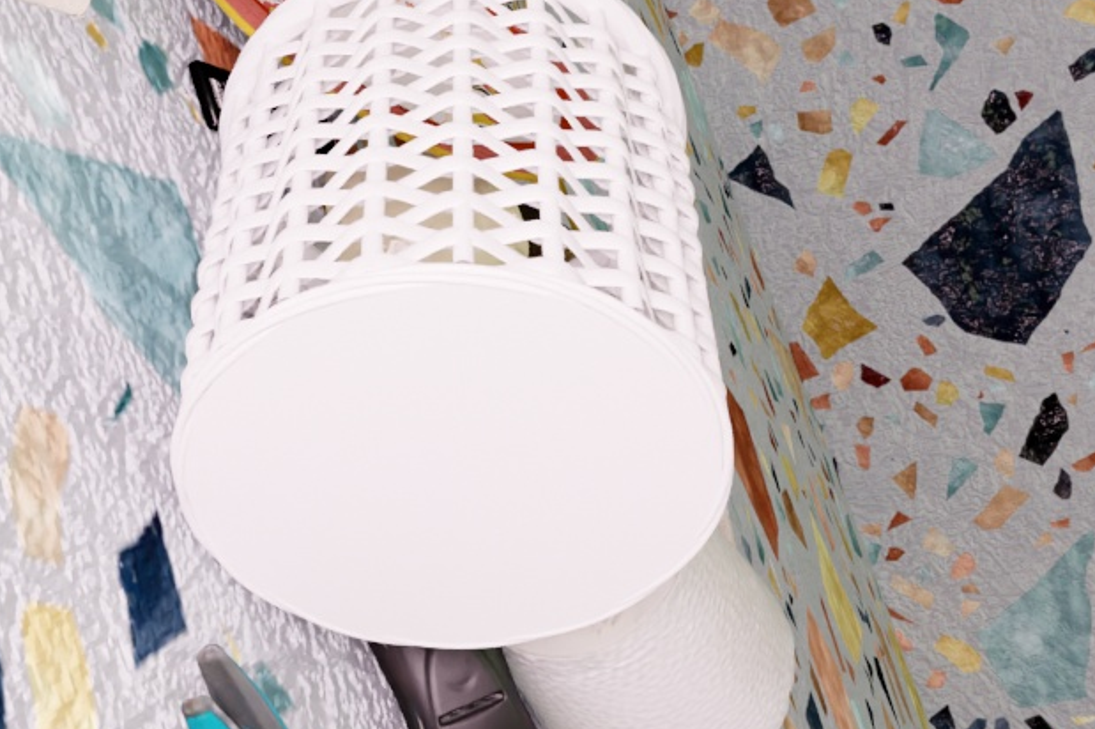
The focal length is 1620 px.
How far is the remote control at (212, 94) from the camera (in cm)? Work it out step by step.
Edge pixels: (188, 62), (325, 153)
Actual size across the line of sight ≈ 7.6 cm
Size in the image = √((325 − 188)² + (153 − 62)²) = 164 px
Depth = focal length × actual size ÷ size in the image = 1620 × 7.6 ÷ 164 = 75.1 cm
